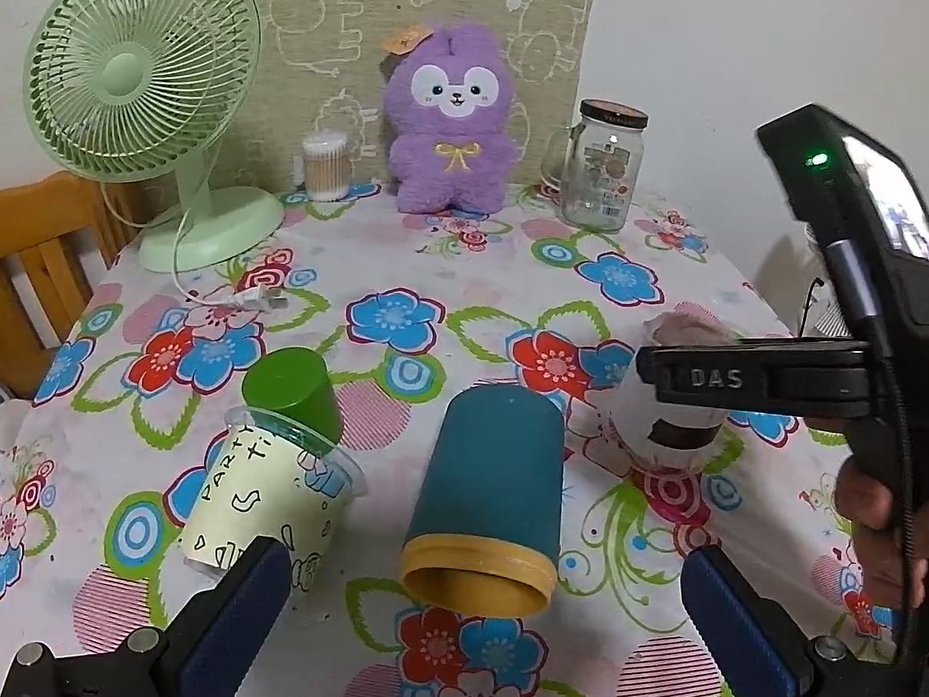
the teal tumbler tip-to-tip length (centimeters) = 11.4
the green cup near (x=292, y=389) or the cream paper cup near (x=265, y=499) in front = cream paper cup
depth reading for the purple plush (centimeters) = 41.1
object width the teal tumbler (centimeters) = 6.4
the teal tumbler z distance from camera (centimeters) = 19.4
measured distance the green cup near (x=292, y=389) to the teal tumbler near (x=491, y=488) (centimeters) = 11.8
